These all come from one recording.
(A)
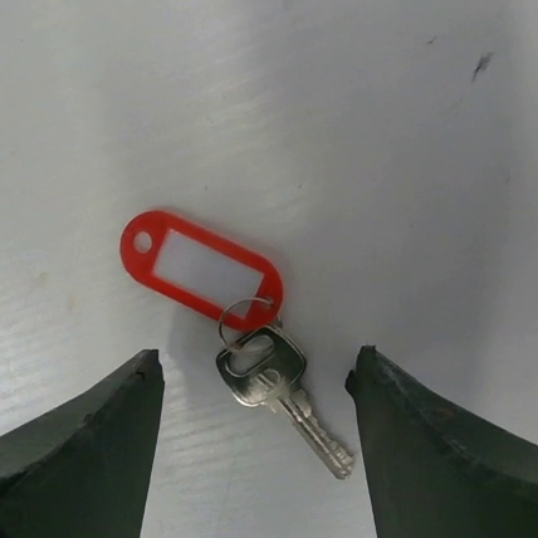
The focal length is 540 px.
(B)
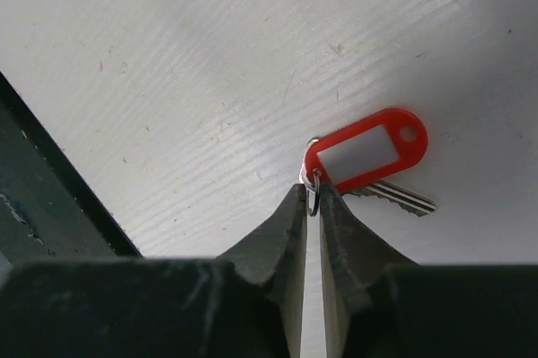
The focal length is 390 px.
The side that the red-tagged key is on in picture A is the left.
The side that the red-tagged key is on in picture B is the right.
